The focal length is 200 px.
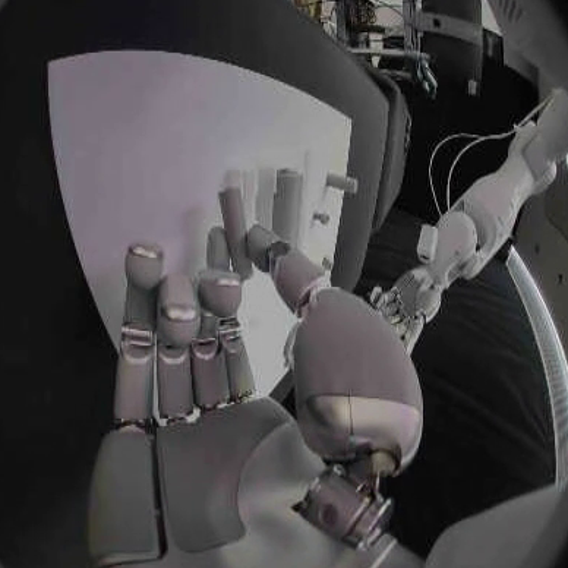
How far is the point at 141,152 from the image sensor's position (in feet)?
0.268

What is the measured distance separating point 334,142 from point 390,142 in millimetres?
783

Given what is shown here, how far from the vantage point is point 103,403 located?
0.322ft

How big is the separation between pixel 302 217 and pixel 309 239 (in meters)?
0.042

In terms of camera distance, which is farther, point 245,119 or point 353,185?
point 353,185

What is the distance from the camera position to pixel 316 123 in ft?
0.689

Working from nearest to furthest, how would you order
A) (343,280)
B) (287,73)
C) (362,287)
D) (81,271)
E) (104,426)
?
(81,271) < (104,426) < (287,73) < (343,280) < (362,287)

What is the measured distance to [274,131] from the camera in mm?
160

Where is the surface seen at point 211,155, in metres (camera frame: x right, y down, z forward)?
(-0.049, -0.073, 0.121)

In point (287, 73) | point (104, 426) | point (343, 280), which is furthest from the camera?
point (343, 280)

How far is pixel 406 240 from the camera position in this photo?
1.775 metres

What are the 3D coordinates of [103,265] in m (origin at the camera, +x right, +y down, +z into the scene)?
(-0.103, -0.009, 0.081)

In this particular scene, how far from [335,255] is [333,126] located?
0.238m

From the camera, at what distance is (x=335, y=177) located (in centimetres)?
25.2

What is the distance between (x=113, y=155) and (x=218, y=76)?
82mm

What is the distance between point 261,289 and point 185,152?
0.145m

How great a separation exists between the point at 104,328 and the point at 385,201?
1154 mm

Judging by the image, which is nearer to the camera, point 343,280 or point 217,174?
point 217,174

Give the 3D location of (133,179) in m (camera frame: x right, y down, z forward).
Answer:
(-0.083, -0.048, 0.083)

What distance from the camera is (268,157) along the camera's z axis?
165 millimetres

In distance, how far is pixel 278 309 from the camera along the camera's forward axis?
0.276m

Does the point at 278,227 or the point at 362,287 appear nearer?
the point at 278,227

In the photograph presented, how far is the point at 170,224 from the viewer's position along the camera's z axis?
4.45 inches
